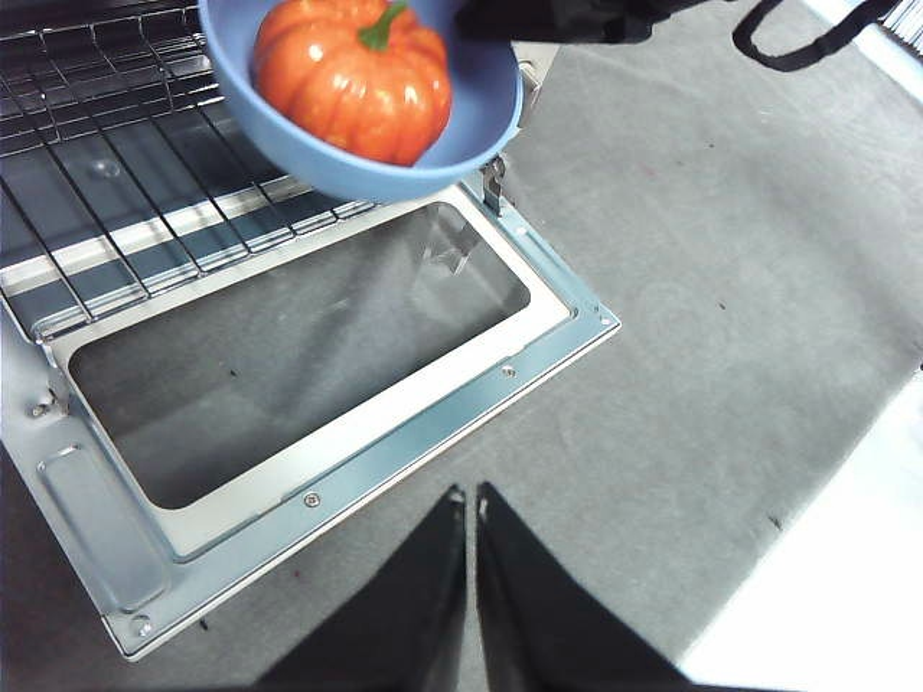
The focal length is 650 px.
**fingertips short of the orange pumpkin at x=354, y=71 after moving the gripper 200 millimeters forward? Reply YES or NO.**
NO

**jaws left of the orange pumpkin at x=354, y=71? Reply YES or NO.**
NO

**Which object is more distant from the gripper's fingertips, the blue bowl at x=482, y=68 or the green stem at x=377, y=35?**
the blue bowl

